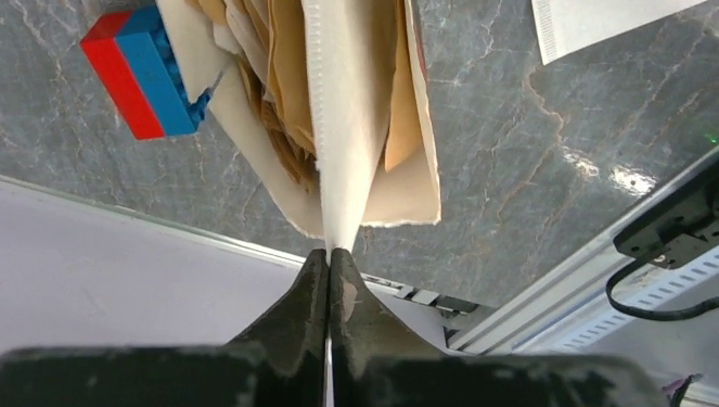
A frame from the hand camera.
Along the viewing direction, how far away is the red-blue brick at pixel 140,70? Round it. 24 cm.
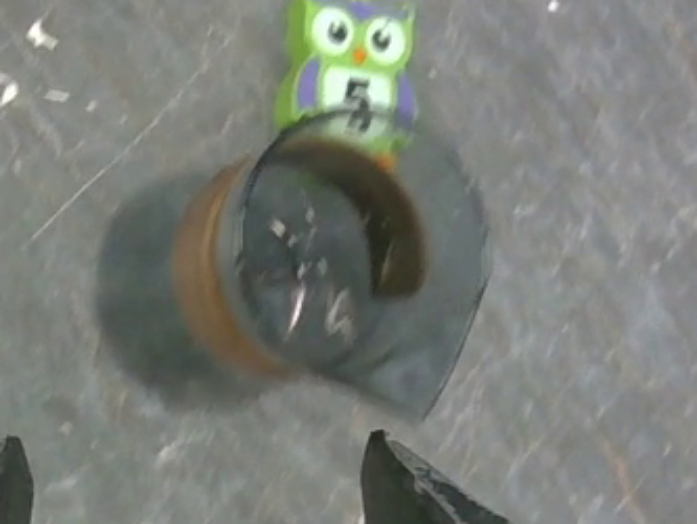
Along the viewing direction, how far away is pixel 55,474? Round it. 31 cm.
